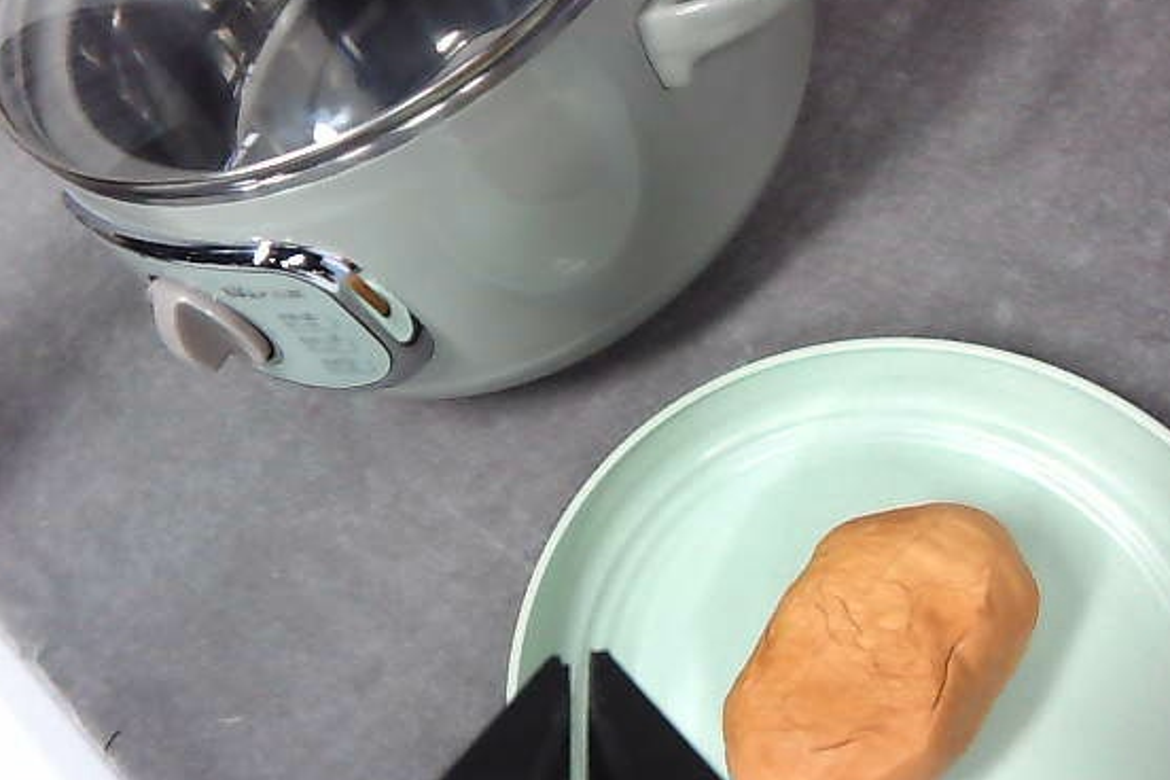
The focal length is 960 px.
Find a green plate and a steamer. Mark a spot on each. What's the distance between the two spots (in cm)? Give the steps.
Green plate: pixel (728, 503), depth: about 29.9 cm
Steamer: pixel (518, 206), depth: about 24.8 cm
Gap across the image: about 10.1 cm
Depth gap = 29.9 - 24.8 = 5.1 cm
Straight-line distance = sqrt(gap across the image^2 + depth gap^2) = sqrt(10.1^2 + 5.1^2) = 11.3 cm
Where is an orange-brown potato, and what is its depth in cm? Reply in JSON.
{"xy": [880, 666], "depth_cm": 21.7}
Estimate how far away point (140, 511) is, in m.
0.389
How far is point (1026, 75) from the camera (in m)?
0.324
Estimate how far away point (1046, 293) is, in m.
0.295
